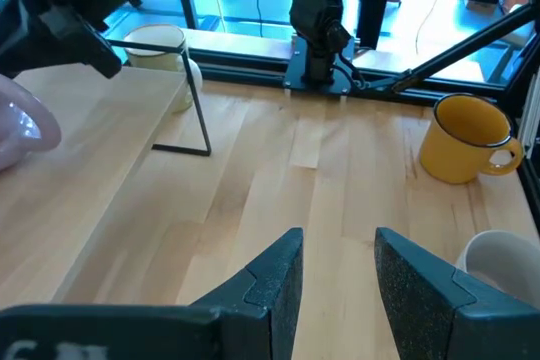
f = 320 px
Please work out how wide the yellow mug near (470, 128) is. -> 14 centimetres.
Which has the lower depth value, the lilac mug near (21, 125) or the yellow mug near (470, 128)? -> The lilac mug.
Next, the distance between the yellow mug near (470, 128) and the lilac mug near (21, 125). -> 56 centimetres.
